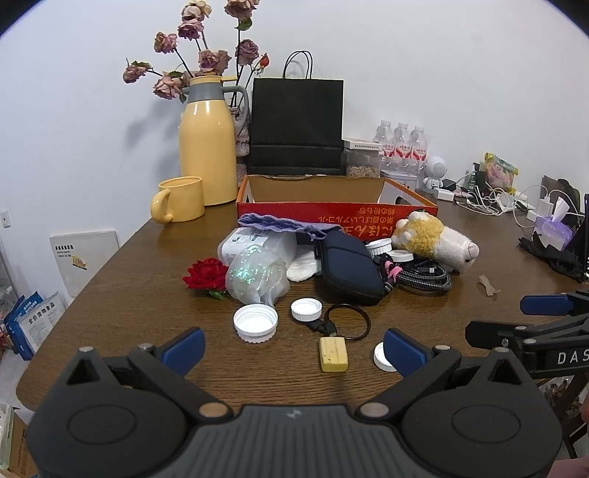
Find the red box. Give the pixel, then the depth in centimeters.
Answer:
(337, 217), 40.2 centimeters

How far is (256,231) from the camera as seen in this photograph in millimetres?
344

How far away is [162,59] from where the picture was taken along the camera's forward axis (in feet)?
2.037

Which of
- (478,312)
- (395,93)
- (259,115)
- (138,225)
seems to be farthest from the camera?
(138,225)

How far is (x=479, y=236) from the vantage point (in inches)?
19.87

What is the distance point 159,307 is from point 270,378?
15.7cm

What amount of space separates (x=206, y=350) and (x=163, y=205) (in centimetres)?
36.9

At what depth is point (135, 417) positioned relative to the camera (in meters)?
0.050

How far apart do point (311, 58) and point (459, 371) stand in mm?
899

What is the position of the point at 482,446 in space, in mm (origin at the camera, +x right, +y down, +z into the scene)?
(40, 39, 38)

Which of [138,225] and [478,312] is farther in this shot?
[138,225]

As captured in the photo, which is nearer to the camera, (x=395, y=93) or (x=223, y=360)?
(x=223, y=360)

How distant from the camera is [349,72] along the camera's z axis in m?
0.695

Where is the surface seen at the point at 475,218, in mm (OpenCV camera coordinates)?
(495, -129, 626)

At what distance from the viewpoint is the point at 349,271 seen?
29.2cm

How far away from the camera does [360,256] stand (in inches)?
12.93

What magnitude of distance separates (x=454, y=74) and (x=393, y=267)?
0.896 metres

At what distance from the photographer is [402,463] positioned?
0.041 meters
